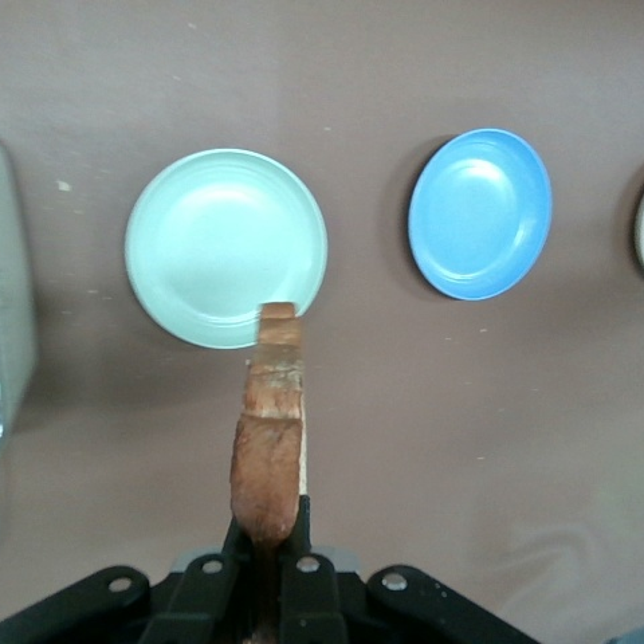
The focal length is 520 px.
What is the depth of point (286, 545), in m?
0.130
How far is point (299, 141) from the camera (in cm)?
53.8
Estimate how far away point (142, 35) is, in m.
0.465
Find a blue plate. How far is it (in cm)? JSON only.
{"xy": [479, 212], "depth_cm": 62.5}
